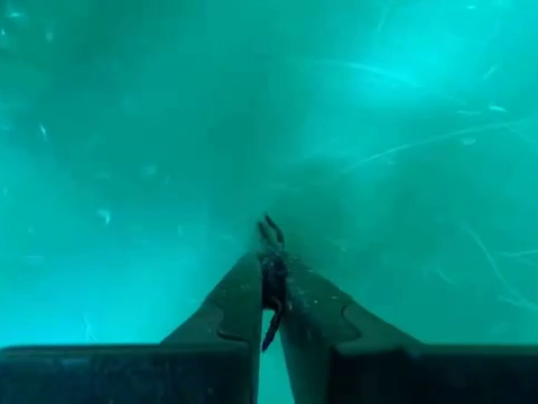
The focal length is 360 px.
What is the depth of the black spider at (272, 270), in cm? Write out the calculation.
True size: about 3.2 cm
Edge pixels: (271, 218), (275, 333)
Size in the image = sqrt((275 - 271)^2 + (333 - 218)^2) = 115 px
Distance = focal length * true size / size in the image = 360 * 3.2 / 115 = 10.0 cm
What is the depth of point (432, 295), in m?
0.099
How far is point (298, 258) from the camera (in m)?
0.097
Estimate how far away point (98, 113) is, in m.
0.088
